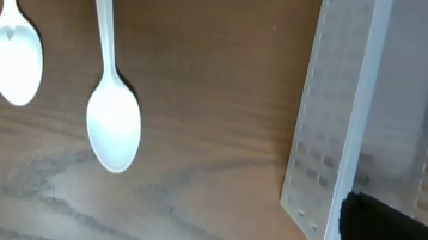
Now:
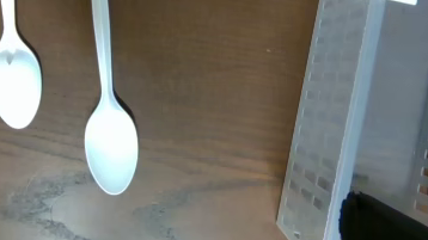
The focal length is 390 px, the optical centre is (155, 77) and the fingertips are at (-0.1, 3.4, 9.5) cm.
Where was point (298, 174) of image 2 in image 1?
[303, 154]
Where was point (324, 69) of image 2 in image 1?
[332, 46]
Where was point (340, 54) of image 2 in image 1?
[348, 30]
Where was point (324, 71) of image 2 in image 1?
[332, 47]
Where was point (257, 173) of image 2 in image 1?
[261, 153]
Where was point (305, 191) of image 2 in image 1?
[310, 170]
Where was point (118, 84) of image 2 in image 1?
[120, 61]
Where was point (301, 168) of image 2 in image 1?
[307, 147]
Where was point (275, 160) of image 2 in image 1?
[279, 139]
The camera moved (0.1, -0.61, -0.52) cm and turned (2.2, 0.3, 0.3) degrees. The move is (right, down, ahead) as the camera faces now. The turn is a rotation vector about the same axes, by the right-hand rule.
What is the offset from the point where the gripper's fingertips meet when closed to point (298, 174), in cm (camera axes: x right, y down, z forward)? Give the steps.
Same point in image 1: (303, 154)
Lens distortion: small
Corrected for the turn = (303, 154) rotated by (-2.2, -0.3, -0.3) degrees = (302, 169)
Parallax in y = 169 - 174 = -5 px, too small to triangulate
Depth ≈ 27.5 cm
Right of the camera = (x - centre x) · depth / focal length = (298 - 155) · 27.5 / 390 = 10.1 cm
Down from the camera = (y - centre y) · depth / focal length = (174 - 77) · 27.5 / 390 = 6.8 cm
From the fingertips = (right, down, depth) - fingertips = (10.1, 6.8, 27.5) - (-0.1, 3.4, 9.5) = (10.2, 3.4, 18.0) cm
Between the fingers? no
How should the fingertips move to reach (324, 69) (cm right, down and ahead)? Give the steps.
Same point in image 1: (332, 46)
Lens distortion: small
Corrected for the turn = (332, 46) rotated by (-2.2, -0.3, -0.3) degrees = (329, 60)
Parallax in y = 60 - 69 = -9 px, too small to triangulate
Depth ≈ 26.5 cm
Right of the camera = (x - centre x) · depth / focal length = (324 - 155) · 26.5 / 390 = 11.5 cm
Down from the camera = (y - centre y) · depth / focal length = (69 - 77) · 26.5 / 390 = -0.5 cm
From the fingertips = (right, down, depth) - fingertips = (11.5, -0.5, 26.5) - (-0.1, 3.4, 9.5) = (11.6, -3.9, 17.0) cm
Between the fingers? no
